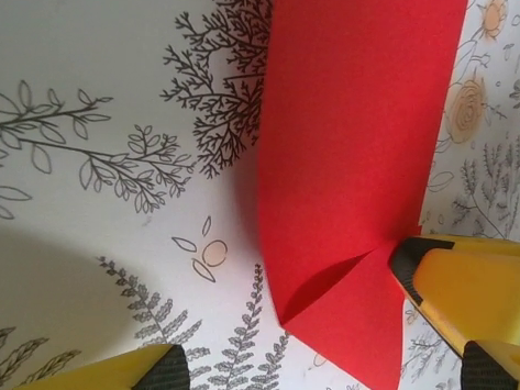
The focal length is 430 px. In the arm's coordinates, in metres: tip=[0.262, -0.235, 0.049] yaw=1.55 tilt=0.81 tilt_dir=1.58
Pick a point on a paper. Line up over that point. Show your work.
Paper: pixel (356, 125)
Spot straight below the gripper: (228, 293)
Error right in the image ≈ 0.042 m
Error up in the image ≈ 0.039 m
Image right, in the arm's axes = (cos(yaw), sin(yaw)) = (cos(1.55), sin(1.55)) = (0.021, 1.000)
Image up, in the arm's axes = (-sin(yaw), cos(yaw)) = (-1.000, 0.021)
Move = error right × image right + error up × image up = 0.042 × (0.021, 1.000) + 0.039 × (-1.000, 0.021) = (-0.038, 0.043) m
New position = tip + move = (0.262, -0.235) + (-0.038, 0.043) = (0.224, -0.192) m
Length of the move = √((-0.038)² + 0.043²) = 0.057 m
Already lined up (within 0.02 m)? 0.057 ≥ 0.02, so no
